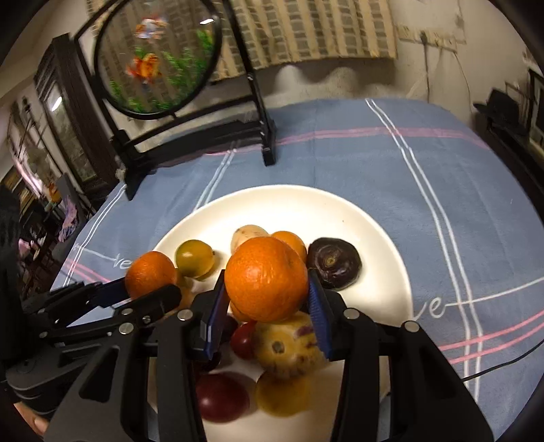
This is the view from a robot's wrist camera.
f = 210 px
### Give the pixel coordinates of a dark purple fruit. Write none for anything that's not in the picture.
column 335, row 264

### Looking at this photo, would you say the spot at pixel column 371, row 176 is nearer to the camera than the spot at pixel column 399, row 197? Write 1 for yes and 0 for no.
0

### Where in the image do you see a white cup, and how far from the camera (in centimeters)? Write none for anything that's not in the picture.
none

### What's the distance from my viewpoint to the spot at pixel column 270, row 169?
roughly 32.2cm

